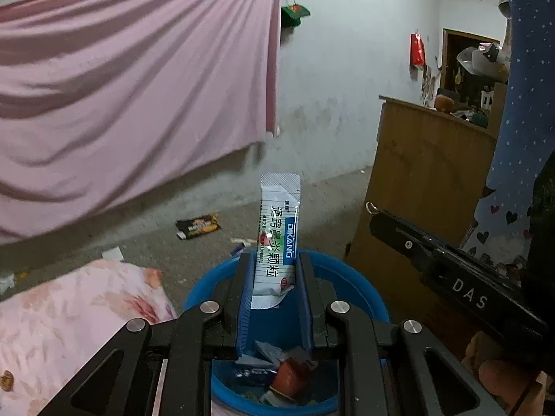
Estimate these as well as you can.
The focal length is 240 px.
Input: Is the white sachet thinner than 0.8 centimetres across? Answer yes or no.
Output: no
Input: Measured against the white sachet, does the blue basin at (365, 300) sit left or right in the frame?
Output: right
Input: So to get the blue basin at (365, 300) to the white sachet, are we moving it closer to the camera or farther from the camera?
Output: closer
